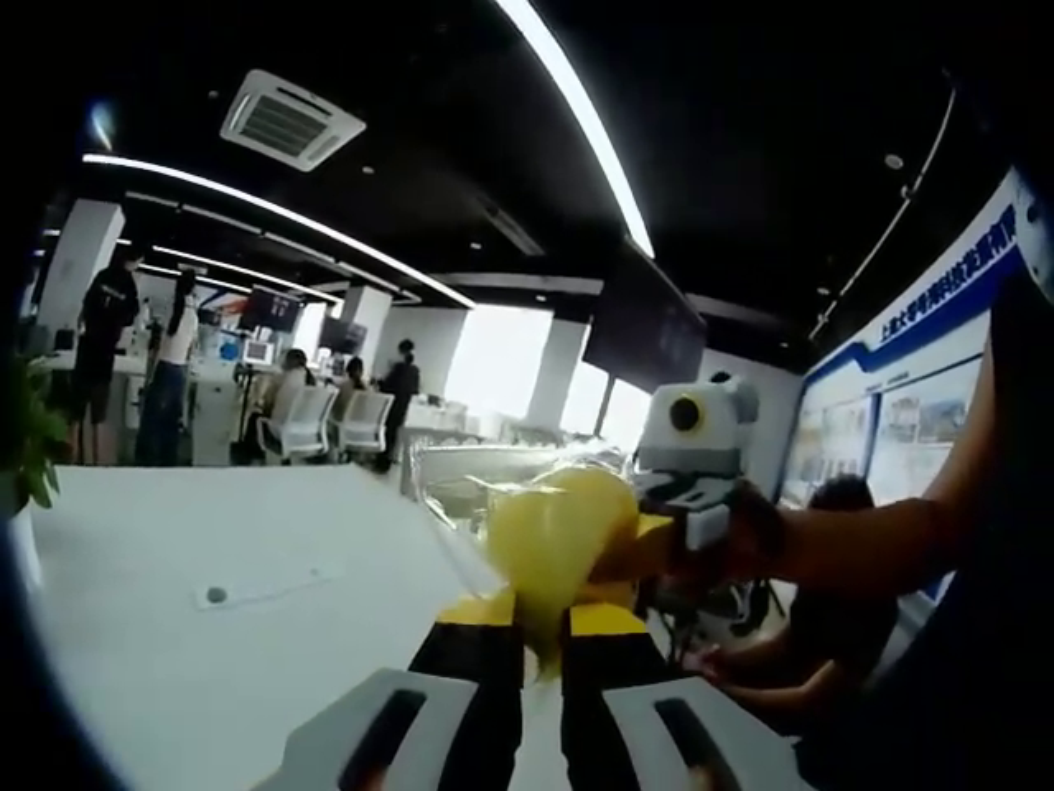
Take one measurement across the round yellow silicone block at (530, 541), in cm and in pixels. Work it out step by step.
True size ≈ 3.9 cm
Endpoints: (489, 515), (587, 577)
Apparent size = √((587 − 489)² + (577 − 515)²) = 116 px
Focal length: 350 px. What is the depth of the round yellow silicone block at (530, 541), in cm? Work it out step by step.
Depth = focal length × true size ÷ apparent size = 350 × 3.9 ÷ 116 = 11.8 cm
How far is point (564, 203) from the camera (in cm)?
226.7
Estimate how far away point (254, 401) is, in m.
2.066
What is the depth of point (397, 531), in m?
0.732
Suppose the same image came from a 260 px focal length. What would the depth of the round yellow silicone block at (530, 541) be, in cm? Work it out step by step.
Depth = focal length × true size ÷ apparent size = 260 × 3.9 ÷ 116 = 8.7 cm
